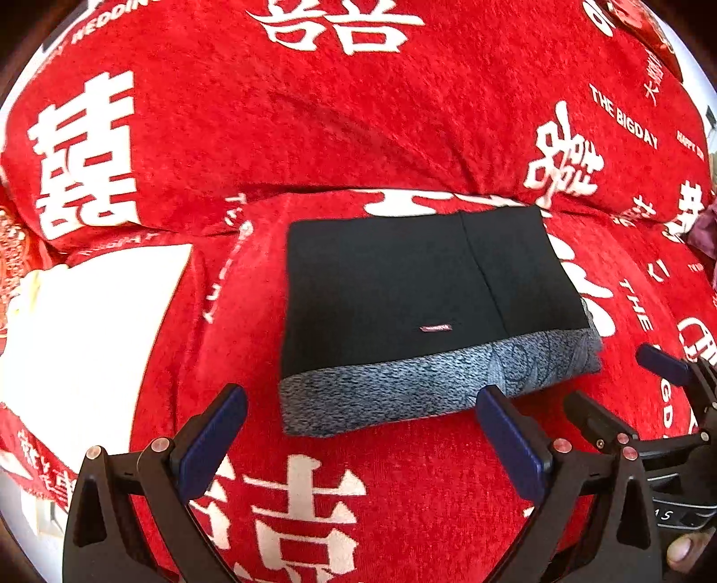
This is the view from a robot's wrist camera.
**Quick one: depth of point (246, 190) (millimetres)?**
377 mm

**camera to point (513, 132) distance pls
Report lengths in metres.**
0.306 m

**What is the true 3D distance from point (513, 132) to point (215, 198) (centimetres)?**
47.9 cm

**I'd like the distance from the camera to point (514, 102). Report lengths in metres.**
0.278 m

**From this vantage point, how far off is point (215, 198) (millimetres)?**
379 mm

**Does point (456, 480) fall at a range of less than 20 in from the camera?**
yes

